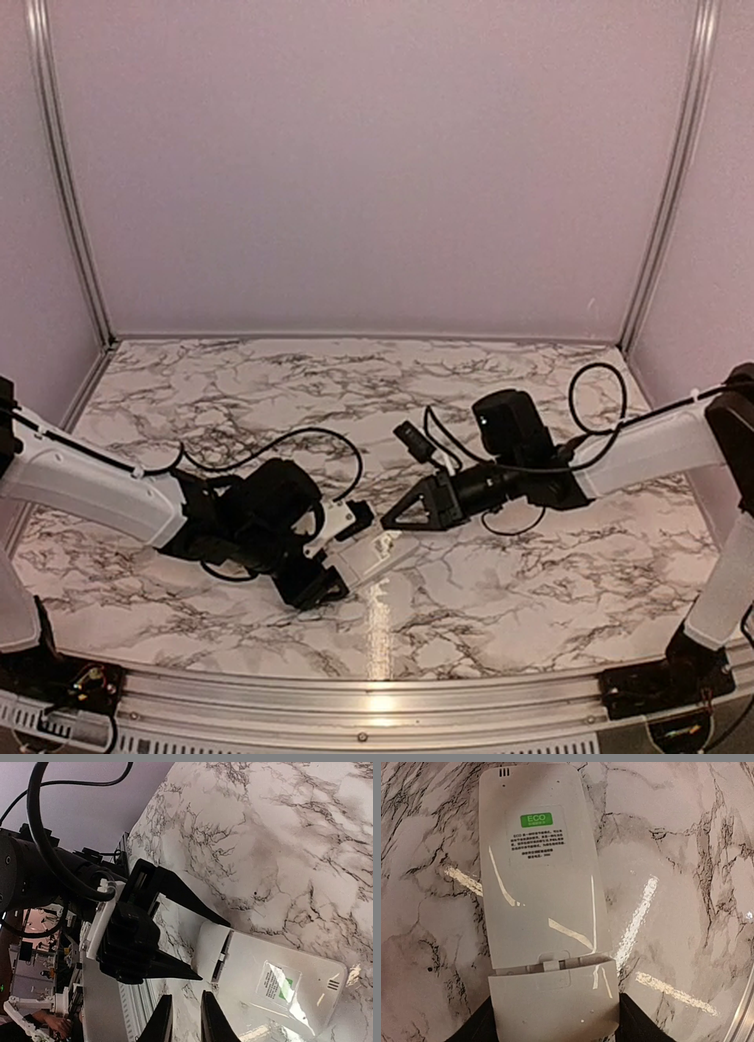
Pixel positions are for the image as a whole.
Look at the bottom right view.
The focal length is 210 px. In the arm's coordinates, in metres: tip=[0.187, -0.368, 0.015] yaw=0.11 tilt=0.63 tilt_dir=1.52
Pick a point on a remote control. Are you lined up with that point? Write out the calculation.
Remote control: pixel (543, 884)
Going straight down, the gripper lands at: (558, 1005)
Offset right in the picture ≈ -0.007 m
Offset up in the picture ≈ 0.056 m
Picture right, in the arm's axes = (cos(yaw), sin(yaw)) = (cos(0.11), sin(0.11)) = (0.994, 0.110)
Picture up, in the arm's axes = (-sin(yaw), cos(yaw)) = (-0.110, 0.994)
Move = offset right × picture right + offset up × picture up = -0.007 × (0.994, 0.110) + 0.056 × (-0.110, 0.994) = (-0.013, 0.055) m
New position = tip + move = (0.187, -0.368) + (-0.013, 0.055) = (0.174, -0.313) m
Length of the move = √((-0.013)² + 0.055²) = 0.057 m
Lined up (within 0.02 m)? 0.057 ≥ 0.02, so no
